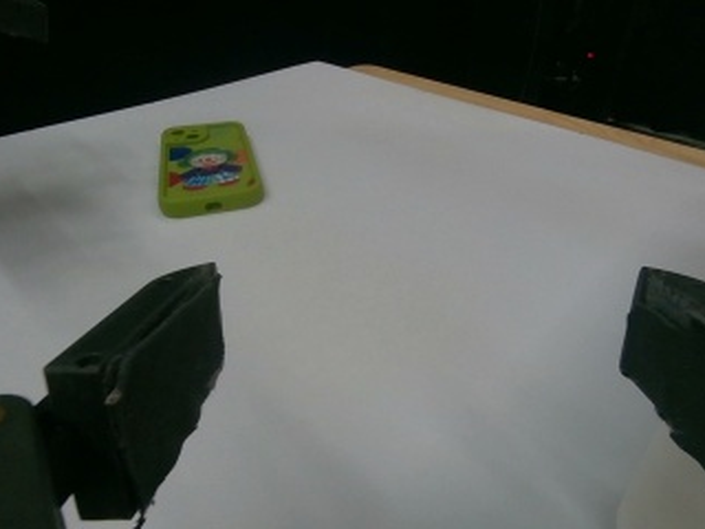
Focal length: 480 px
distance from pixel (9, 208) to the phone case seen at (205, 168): 149 mm
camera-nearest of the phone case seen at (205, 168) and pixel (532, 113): the phone case seen at (205, 168)
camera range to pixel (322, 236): 324 mm
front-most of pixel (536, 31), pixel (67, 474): pixel (67, 474)
